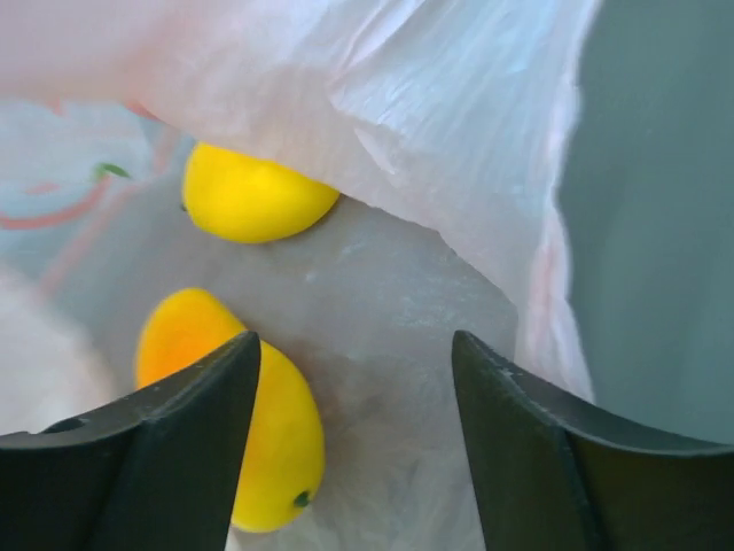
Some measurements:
Locate a yellow fruit with one point.
(250,195)
Which sits in front relative to the camera, point (709,311) or point (678,109)? Reply in plain English.
It's point (709,311).
